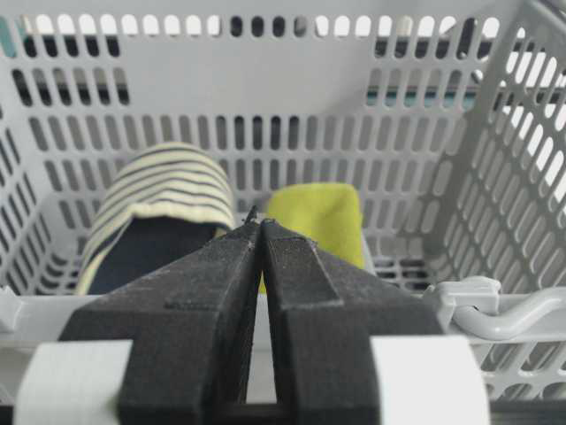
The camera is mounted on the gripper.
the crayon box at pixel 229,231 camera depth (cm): not found
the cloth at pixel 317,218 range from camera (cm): 43.3
